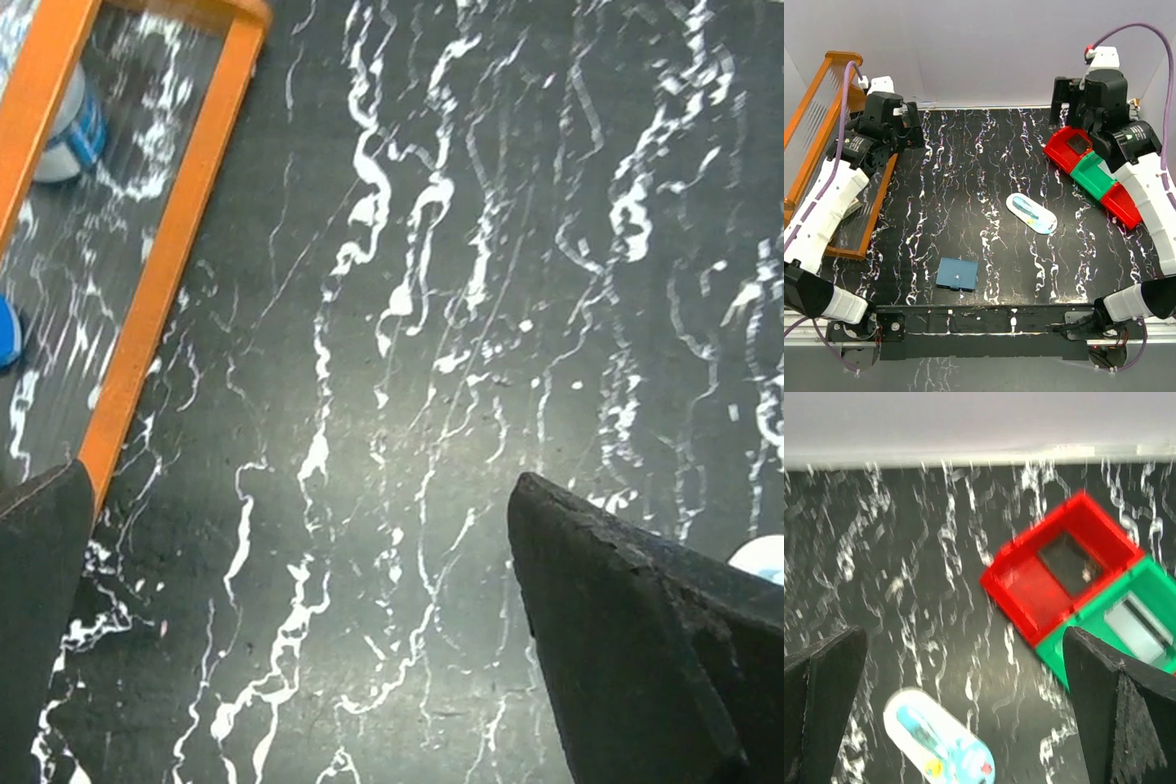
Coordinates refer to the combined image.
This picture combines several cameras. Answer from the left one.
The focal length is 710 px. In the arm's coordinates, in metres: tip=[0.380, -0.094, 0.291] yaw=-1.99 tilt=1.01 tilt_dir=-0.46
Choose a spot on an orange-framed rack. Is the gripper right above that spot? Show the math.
Orange-framed rack: pixel (163, 245)
Spot straight below the gripper: (271, 487)
Error right in the picture ≈ -0.063 m
Error up in the picture ≈ 0.139 m
Picture right, in the arm's axes = (cos(yaw), sin(yaw)) = (cos(-1.99), sin(-1.99)) = (-0.407, -0.913)
Picture up, in the arm's axes = (-sin(yaw), cos(yaw)) = (0.913, -0.407)
Move = error right × picture right + error up × picture up = -0.063 × (-0.407, -0.913) + 0.139 × (0.913, -0.407) = (0.153, 0.001) m
Target = tip + move = (0.380, -0.094) + (0.153, 0.001) = (0.533, -0.093) m
Length of the move = √(0.153² + 0.001²) = 0.153 m
Lined up (within 0.02 m)? 0.153 ≥ 0.02, so no
